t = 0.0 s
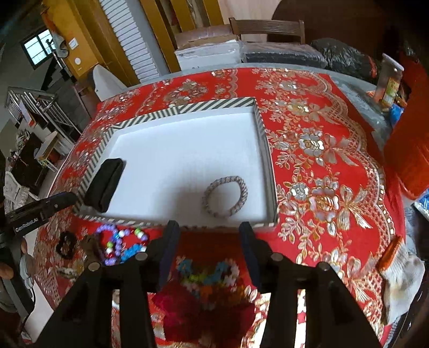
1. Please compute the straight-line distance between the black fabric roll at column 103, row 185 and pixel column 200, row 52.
About 58.6 cm
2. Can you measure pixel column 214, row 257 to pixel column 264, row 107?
About 28.7 cm
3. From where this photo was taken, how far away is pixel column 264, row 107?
About 29.3 cm
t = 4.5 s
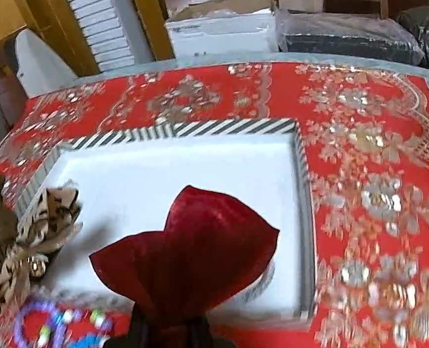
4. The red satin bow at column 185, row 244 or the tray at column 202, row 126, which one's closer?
The red satin bow
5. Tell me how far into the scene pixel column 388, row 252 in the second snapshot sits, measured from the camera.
About 23.8 cm
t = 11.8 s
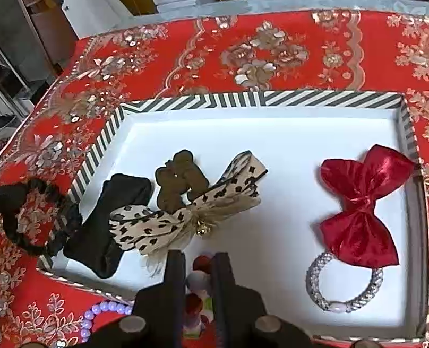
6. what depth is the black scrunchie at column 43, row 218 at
About 36.4 cm
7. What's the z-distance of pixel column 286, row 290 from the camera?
About 23.6 cm
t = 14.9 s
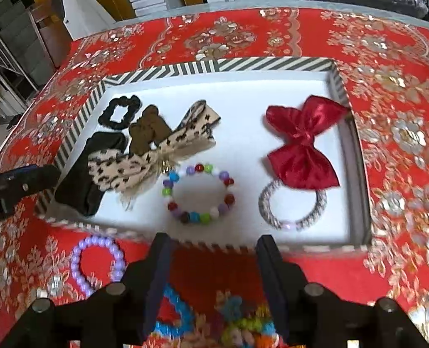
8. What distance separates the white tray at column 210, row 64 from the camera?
About 30.6 cm
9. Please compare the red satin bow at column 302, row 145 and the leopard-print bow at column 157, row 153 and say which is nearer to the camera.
The red satin bow
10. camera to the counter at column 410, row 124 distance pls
About 23.2 cm
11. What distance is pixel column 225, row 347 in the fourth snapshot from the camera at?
About 16.6 cm
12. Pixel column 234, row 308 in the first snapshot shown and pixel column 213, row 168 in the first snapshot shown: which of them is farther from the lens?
Pixel column 213, row 168 in the first snapshot shown
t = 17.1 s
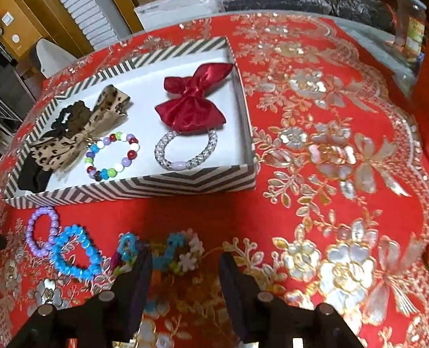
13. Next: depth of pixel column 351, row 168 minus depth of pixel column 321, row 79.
About -6.8 cm
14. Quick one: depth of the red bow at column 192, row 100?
About 20.0 cm
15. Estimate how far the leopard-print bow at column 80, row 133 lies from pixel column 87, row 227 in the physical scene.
About 12.6 cm
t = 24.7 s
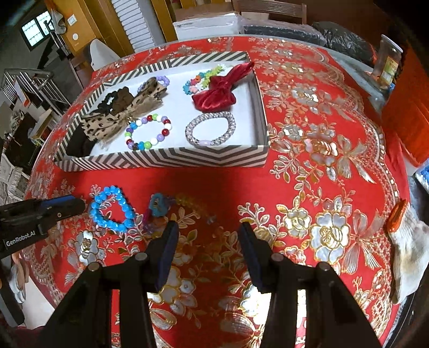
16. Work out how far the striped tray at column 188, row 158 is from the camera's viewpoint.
About 15.6 cm
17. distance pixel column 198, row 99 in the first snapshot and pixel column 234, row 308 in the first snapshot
About 40.3 cm
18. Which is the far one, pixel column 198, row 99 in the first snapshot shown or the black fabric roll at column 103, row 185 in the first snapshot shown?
Pixel column 198, row 99 in the first snapshot shown
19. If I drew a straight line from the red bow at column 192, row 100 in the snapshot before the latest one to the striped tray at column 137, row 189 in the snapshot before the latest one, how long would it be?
About 10.3 cm
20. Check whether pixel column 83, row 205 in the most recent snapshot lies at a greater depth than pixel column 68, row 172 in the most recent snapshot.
No
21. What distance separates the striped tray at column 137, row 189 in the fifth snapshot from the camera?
About 15.7 cm
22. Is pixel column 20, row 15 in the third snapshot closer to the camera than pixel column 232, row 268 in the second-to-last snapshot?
No
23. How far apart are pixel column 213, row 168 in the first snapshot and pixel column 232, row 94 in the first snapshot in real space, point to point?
About 22.1 cm
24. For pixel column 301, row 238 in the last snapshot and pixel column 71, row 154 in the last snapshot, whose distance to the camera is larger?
Pixel column 71, row 154 in the last snapshot
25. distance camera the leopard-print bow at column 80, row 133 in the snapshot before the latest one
About 22.3 cm
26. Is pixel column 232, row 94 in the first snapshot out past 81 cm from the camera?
No
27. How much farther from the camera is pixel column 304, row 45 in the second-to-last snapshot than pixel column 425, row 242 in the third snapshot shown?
8.6 cm
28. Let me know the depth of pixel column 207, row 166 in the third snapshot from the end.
About 25.0 cm
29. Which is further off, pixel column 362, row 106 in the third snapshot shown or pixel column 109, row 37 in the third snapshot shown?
Pixel column 109, row 37 in the third snapshot shown
